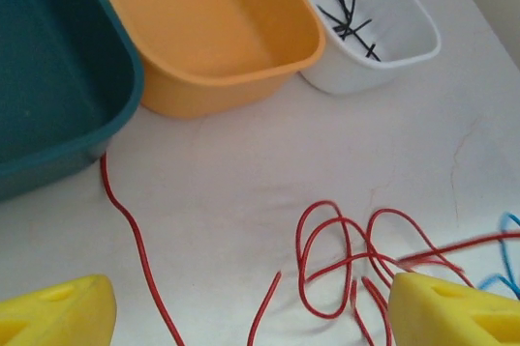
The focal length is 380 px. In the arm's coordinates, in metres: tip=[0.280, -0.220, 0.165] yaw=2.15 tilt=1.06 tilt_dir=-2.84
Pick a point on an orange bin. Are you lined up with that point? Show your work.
Orange bin: pixel (226, 90)
Spot straight below the gripper: (134, 344)
Error right in the picture: about 0.029 m
Error up in the picture: about 0.150 m
Picture right, in the arm's axes = (cos(yaw), sin(yaw)) = (cos(2.15), sin(2.15)) = (-0.547, 0.837)
Picture up, in the arm's axes = (-sin(yaw), cos(yaw)) = (-0.837, -0.547)
Move = error right * picture right + error up * picture up = 0.029 * (-0.547, 0.837) + 0.150 * (-0.837, -0.547) = (-0.141, -0.058) m
New position = tip + move = (0.280, -0.220) + (-0.141, -0.058) = (0.139, -0.278) m
Distance to move = sqrt((-0.141)^2 + (-0.058)^2) = 0.152 m
Lined up (within 0.02 m)? 0.152 >= 0.02, so no
